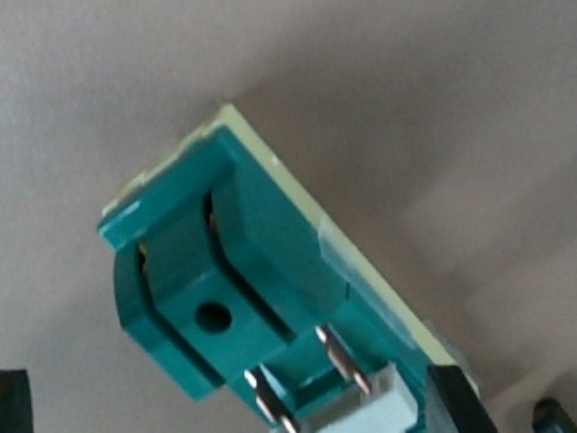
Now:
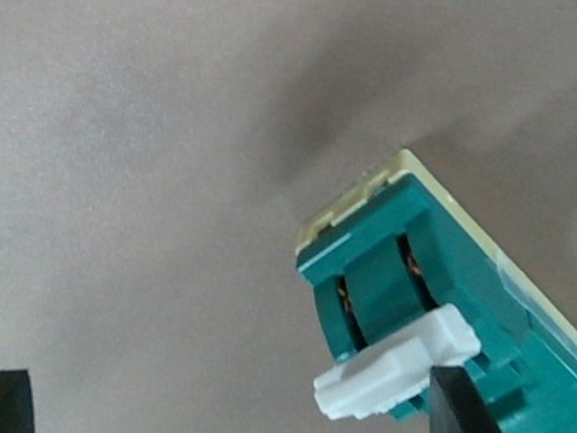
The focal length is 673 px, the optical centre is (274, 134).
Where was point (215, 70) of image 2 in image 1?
[22, 7]
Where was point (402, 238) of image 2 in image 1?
[207, 194]
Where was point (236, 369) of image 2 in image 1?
[52, 351]
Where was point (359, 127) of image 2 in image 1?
[179, 78]
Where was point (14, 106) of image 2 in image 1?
out of view
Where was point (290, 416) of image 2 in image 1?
[112, 405]
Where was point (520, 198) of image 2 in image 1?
[351, 163]
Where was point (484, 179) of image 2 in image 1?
[313, 141]
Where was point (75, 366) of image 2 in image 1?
out of view
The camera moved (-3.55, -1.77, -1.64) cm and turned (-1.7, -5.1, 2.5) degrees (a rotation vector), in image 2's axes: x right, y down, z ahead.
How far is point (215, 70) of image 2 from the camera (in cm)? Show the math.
Same point in image 1: (22, 7)
Lens distortion: small
With the camera's turn undone = (22, 7) rotated by (1.7, 5.1, -2.5) degrees = (82, 0)
Shift in x = 82 − 215 = -133 px
Pixels from centre = 82 − 274 = -192 px
Depth = (focal length × move right − pixels from centre × move ahead) / shift = (673 × (-3.55) − (-192) × (-1.64)) / (-133) = (-2389.15 − 314.88) / (-133) = -2704.03 / (-133) = 20.3 cm
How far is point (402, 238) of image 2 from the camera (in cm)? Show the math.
Same point in image 1: (207, 194)
Lens distortion: small
With the camera's turn undone = (207, 194) rotated by (1.7, 5.1, -2.5) degrees = (269, 175)
Shift in x = 269 − 402 = -133 px
Pixels from centre = 269 − 274 = -5 px
Depth = (focal length × move right − pixels from centre × move ahead) / shift = (673 × (-3.55) − (-5) × (-1.64)) / (-133) = (-2389.15 − 8.2) / (-133) = -2397.35 / (-133) = 18.0 cm
